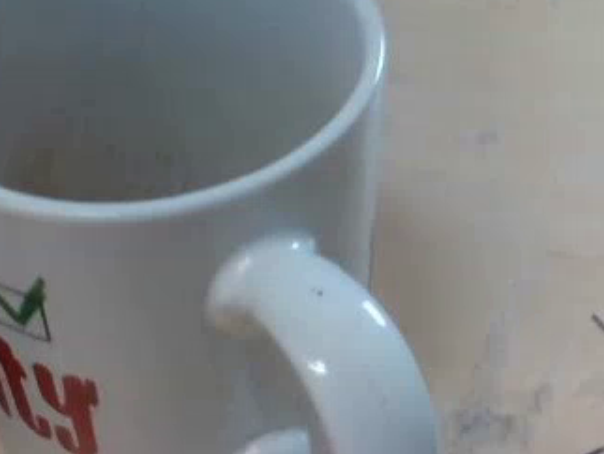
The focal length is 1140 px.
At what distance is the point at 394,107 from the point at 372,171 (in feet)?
0.440

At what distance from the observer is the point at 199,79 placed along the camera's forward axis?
0.235m

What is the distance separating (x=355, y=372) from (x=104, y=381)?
0.160 feet

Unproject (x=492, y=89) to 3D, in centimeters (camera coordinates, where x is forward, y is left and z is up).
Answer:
(33.6, -5.4, 3.9)

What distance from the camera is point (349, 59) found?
199mm

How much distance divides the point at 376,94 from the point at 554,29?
0.611 ft

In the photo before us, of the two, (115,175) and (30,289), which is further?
(115,175)

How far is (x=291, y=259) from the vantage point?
171mm

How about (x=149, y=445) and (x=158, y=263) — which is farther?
(x=149, y=445)

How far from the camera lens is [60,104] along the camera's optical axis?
0.754 feet

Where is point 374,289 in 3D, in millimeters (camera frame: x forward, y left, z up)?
(279, -18, -15)

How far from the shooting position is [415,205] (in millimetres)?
301

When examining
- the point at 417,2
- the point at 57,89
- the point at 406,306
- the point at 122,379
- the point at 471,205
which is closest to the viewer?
the point at 122,379

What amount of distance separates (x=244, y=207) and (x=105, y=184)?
0.288ft

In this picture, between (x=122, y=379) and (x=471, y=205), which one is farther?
(x=471, y=205)

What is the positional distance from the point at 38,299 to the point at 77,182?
0.236 ft

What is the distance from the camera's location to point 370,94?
183 mm

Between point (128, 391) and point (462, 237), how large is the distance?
128mm

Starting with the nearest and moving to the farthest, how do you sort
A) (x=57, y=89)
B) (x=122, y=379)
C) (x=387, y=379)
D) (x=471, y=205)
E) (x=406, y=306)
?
(x=387, y=379) → (x=122, y=379) → (x=57, y=89) → (x=406, y=306) → (x=471, y=205)

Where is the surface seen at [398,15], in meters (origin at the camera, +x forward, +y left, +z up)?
(0.362, -0.029, 0.064)

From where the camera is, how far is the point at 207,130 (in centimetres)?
24.3

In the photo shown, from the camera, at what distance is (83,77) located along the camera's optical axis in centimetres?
23.0

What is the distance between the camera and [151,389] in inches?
7.41
